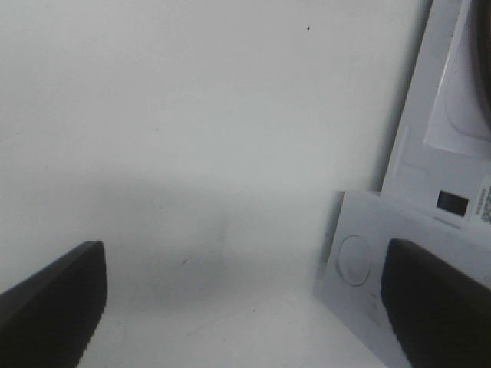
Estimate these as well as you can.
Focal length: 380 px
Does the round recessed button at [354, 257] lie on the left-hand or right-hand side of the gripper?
right
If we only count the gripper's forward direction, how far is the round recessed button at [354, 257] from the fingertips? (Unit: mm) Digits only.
138
